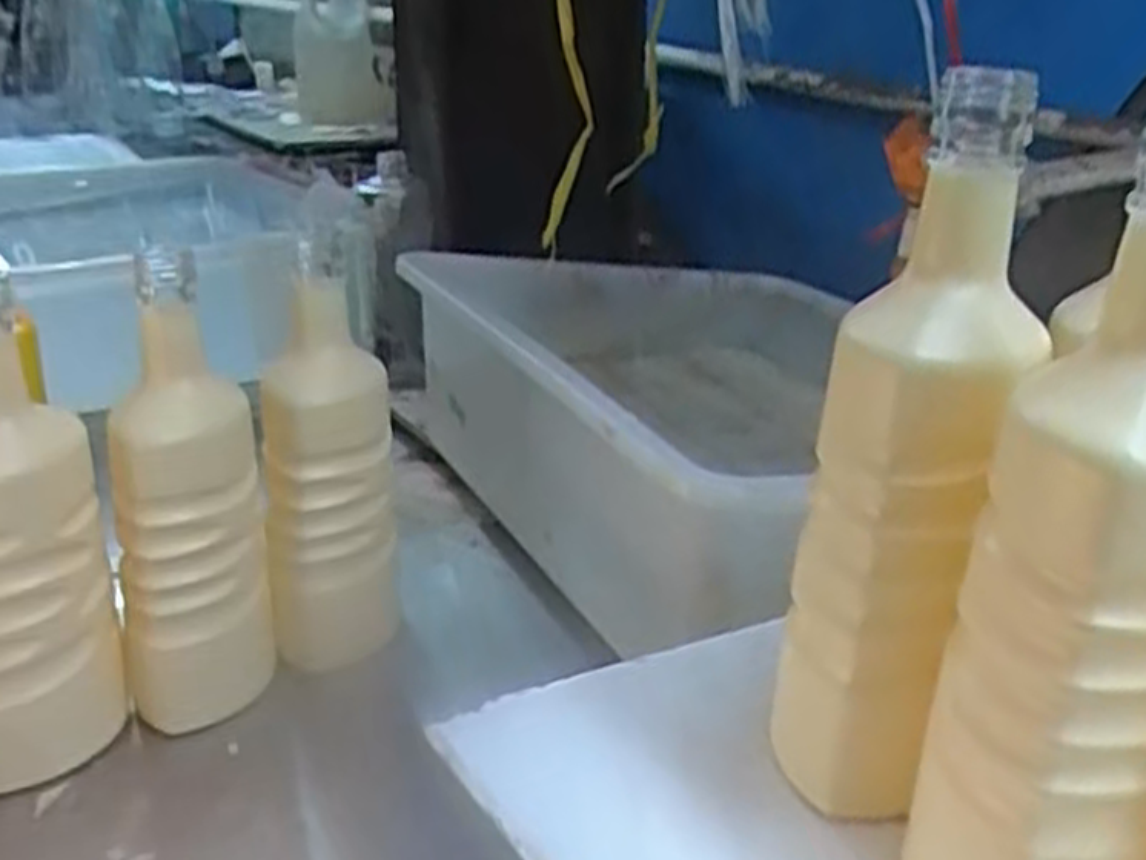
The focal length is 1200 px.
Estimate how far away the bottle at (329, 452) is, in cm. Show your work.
Edges: (315, 235), (337, 669)
Actual span ≈ 25.6 cm
Apparent span = √((337 − 315)² + (669 − 235)²) = 435 px
Depth = focal length × actual span / apparent span = 1200 × 25.6 / 435 = 70.6 cm
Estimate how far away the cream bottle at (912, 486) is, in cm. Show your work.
Edges: (1030, 72), (807, 801)
Actual span ≈ 26.6 cm
Apparent span = √((1030 − 807)² + (801 − 72)²) = 762 px
Depth = focal length × actual span / apparent span = 1200 × 26.6 / 762 = 41.9 cm
